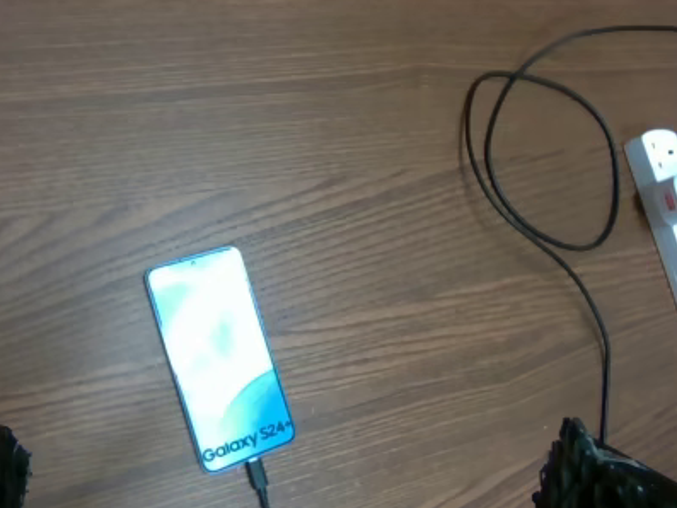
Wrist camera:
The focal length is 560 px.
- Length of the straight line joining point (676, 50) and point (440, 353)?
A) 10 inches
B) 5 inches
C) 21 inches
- C)
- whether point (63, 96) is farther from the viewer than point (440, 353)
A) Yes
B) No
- B)
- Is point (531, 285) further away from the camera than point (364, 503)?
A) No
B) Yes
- B)
